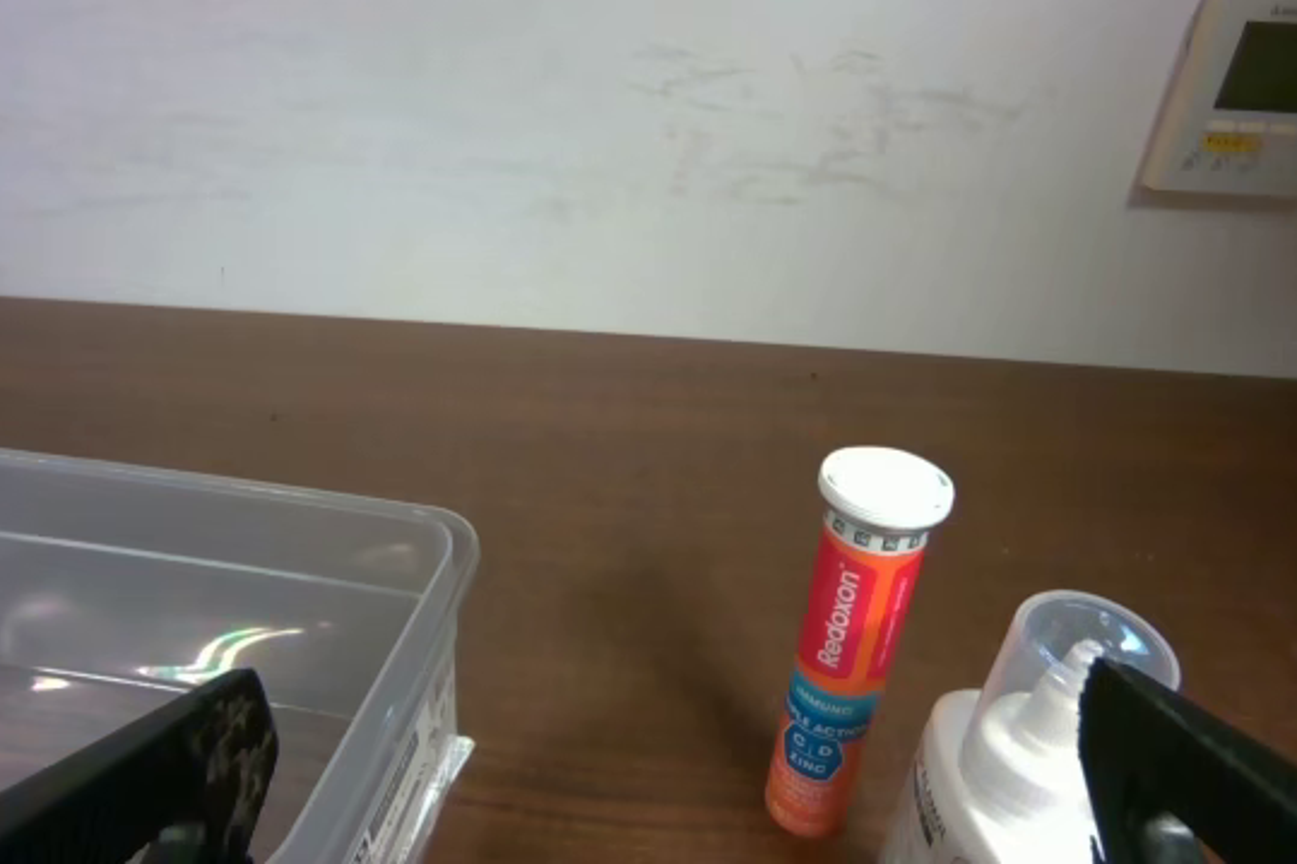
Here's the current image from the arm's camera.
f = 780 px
check: width of the white cap at (x=886, y=487) < 58 mm? Reply YES or NO.
YES.
The wall-mounted control panel at (x=1286, y=95) — depth?
504 mm.
